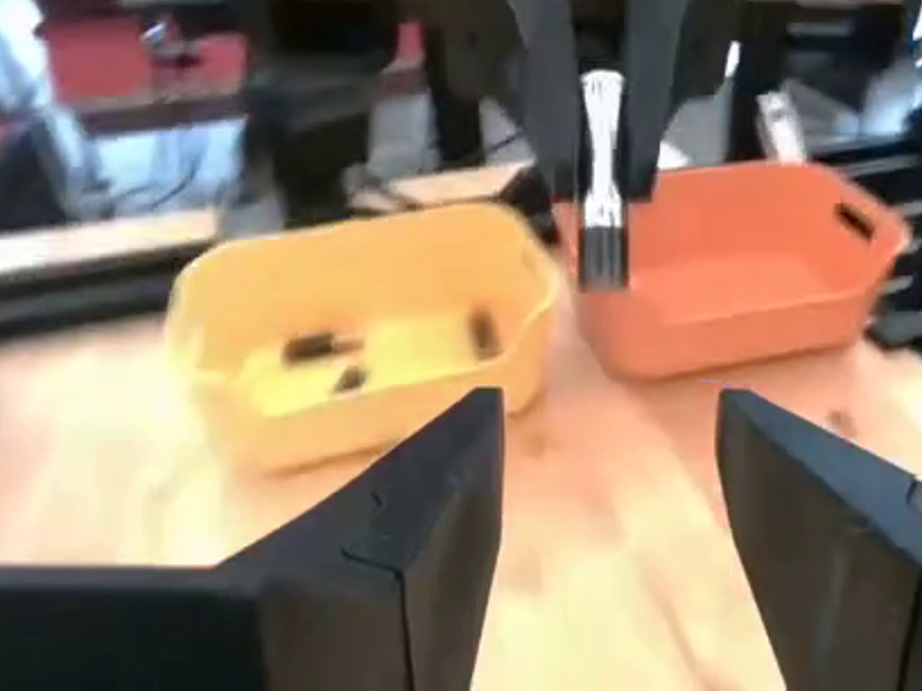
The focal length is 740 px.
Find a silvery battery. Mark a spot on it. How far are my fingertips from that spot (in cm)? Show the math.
Where the fingertips would meet: pixel (625, 420), depth ≈ 11.0 cm
Silvery battery: pixel (604, 172), depth ≈ 14.8 cm
Ahead = object depth - fingertip depth = 14.8 - 11.0 = 3.8 cm
Right of the fingertips ≈ -0.1 cm
Down from the fingertips ≈ -4.3 cm
Straight-line distance = sqrt(ahead^2 + right^2 + down^2) = sqrt(3.8^2 + (-0.1)^2 + (-4.3)^2) = 5.7 cm
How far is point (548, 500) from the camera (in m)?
0.382
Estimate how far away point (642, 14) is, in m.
0.164
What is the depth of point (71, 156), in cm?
231.1
